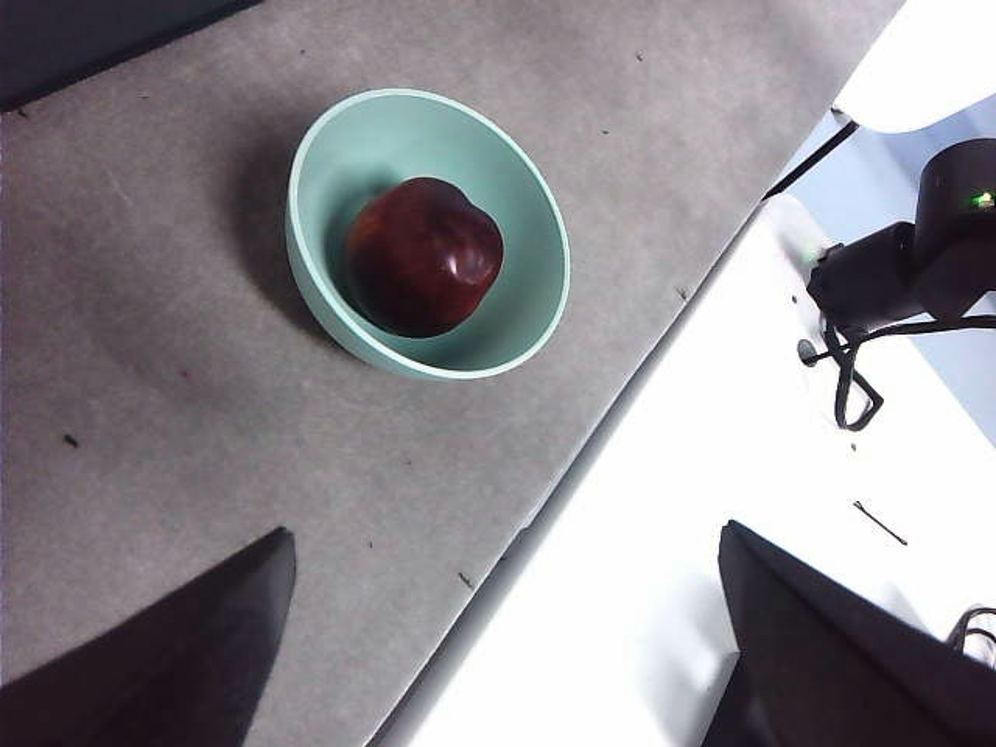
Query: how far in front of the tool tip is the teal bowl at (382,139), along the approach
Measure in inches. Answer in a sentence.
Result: The approach depth from the fingertips to the teal bowl at (382,139) is about 8.4 in.
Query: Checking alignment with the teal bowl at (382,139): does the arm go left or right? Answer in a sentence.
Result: Compared with the jaws, the teal bowl at (382,139) is off to the left.
